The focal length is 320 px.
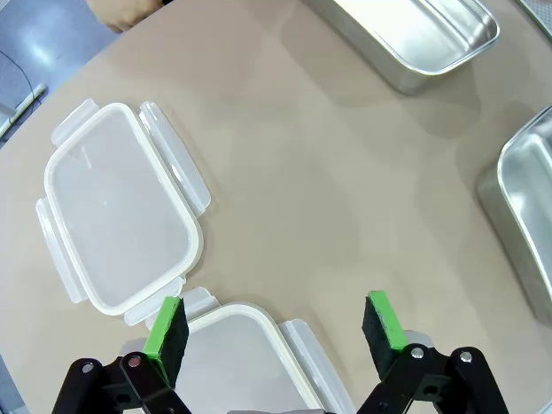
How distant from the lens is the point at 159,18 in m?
0.301

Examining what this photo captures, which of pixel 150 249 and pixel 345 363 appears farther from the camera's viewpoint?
pixel 150 249

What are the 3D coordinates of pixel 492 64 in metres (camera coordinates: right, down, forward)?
(0.222, -0.148, 0.254)

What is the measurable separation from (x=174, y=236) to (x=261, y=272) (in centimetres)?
7.9

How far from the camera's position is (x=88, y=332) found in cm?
25.9

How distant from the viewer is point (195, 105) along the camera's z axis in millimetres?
278

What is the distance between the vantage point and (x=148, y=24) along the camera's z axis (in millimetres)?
301

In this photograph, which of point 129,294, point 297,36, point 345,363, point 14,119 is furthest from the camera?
point 14,119

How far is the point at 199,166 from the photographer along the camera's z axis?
0.882 feet

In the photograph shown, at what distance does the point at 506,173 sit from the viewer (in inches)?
9.29

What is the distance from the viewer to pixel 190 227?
255mm

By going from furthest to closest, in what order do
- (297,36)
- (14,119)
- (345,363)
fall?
(14,119) → (297,36) → (345,363)

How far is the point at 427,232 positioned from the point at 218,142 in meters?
0.191

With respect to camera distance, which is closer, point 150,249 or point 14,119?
point 150,249

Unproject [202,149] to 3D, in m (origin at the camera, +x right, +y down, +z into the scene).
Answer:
(-0.064, -0.050, 0.271)

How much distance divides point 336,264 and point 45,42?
79.40 inches

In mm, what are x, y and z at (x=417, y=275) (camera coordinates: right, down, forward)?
(114, 54, 237)

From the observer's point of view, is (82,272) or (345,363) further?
(82,272)

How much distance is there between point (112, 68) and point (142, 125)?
0.093 m

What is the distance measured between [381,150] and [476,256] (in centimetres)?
12.2

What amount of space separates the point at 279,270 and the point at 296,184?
0.070m

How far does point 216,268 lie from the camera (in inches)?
10.04

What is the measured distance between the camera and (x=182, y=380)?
0.243 meters
